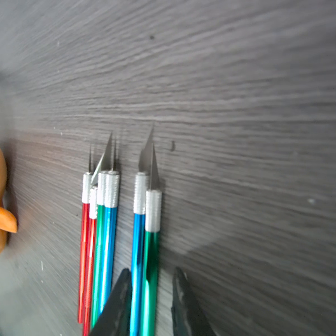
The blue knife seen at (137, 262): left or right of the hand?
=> Left.
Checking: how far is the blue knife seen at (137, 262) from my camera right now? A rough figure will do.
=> The blue knife seen at (137, 262) sits about 100 mm away.
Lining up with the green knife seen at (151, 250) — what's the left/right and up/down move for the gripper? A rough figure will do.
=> Roughly 3 mm to the left and 9 mm up.
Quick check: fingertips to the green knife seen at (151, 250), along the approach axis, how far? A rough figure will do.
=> Approx. 8 mm.
